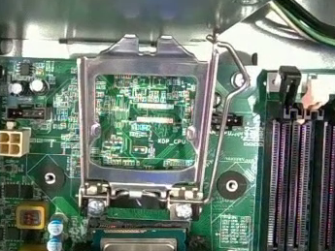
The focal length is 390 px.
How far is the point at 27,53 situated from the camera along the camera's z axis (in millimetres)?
154

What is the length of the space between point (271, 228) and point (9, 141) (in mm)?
110

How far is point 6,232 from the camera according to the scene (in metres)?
0.154

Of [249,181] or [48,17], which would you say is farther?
[249,181]

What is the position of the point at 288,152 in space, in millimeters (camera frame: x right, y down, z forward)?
(48, 11, 161)

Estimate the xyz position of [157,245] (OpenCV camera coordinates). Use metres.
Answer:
(-0.004, 0.046, 0.151)

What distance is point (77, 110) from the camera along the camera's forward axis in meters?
0.152

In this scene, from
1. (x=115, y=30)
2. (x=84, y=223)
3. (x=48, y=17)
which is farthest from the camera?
(x=84, y=223)

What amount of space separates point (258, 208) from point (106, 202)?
0.205 ft

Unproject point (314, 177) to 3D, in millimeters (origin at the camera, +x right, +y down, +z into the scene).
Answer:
(59, 20, 165)

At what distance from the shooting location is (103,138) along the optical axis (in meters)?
0.157

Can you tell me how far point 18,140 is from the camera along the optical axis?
0.478 ft

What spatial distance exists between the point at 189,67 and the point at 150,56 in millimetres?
14

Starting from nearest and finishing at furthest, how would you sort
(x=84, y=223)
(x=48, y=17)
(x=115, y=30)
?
(x=48, y=17)
(x=115, y=30)
(x=84, y=223)

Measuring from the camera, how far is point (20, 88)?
0.474ft

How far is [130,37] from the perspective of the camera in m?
0.128

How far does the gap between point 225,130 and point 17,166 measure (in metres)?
0.087

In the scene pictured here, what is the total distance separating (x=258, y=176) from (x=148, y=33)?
2.91 inches

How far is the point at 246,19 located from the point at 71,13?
3.43 inches

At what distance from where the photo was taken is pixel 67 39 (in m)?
0.155

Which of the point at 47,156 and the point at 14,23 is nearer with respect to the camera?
the point at 14,23

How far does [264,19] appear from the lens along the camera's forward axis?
16.9 centimetres

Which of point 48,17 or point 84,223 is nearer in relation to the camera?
point 48,17
